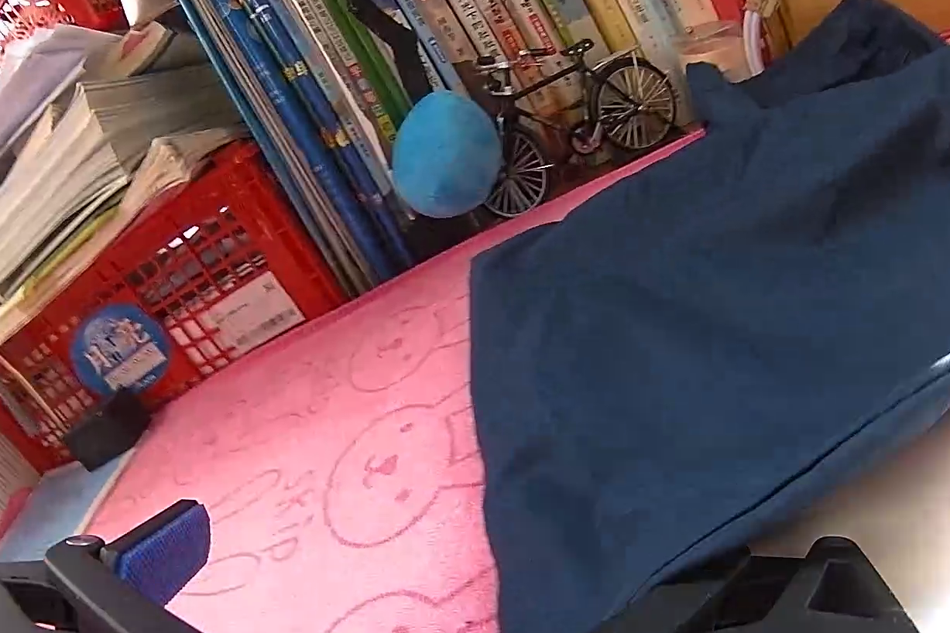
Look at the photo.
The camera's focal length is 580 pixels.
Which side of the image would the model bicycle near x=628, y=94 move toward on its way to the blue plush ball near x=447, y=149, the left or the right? Left.
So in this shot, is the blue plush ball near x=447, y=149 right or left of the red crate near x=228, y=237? Right.
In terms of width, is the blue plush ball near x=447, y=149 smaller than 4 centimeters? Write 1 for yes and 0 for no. 0
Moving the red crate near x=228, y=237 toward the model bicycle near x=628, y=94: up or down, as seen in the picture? Up.
